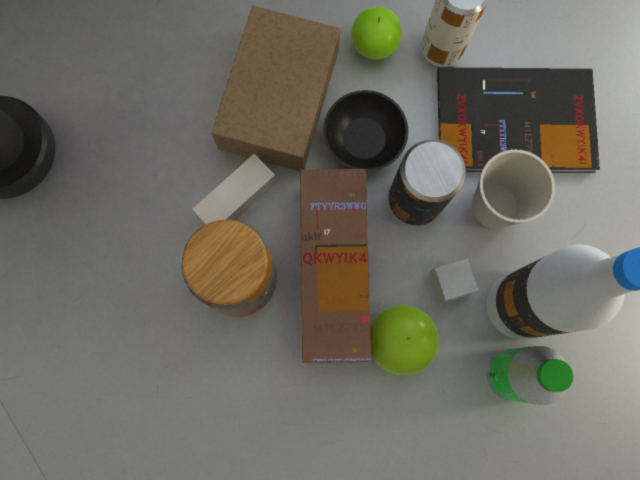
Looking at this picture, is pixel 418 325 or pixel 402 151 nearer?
pixel 418 325

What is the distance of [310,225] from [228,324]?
6.08 inches

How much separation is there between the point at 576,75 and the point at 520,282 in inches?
12.29

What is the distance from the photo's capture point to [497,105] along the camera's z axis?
0.822m

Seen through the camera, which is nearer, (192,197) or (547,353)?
(547,353)

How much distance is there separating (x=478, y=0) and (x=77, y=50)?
48.0cm

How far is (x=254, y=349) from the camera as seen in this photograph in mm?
778

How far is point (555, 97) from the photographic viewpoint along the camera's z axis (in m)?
0.825

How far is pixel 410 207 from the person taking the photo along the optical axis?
735 millimetres

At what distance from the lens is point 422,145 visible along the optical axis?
0.698m

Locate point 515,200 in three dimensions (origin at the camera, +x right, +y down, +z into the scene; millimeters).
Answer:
(230, -47, 810)

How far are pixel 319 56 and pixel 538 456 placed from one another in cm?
51.0

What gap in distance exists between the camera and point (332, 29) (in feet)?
2.588

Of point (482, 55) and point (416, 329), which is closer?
point (416, 329)

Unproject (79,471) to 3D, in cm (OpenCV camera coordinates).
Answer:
(-26.3, 25.3, 75.2)

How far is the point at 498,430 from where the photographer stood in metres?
0.765

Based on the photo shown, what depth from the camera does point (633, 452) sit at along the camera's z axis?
762 millimetres
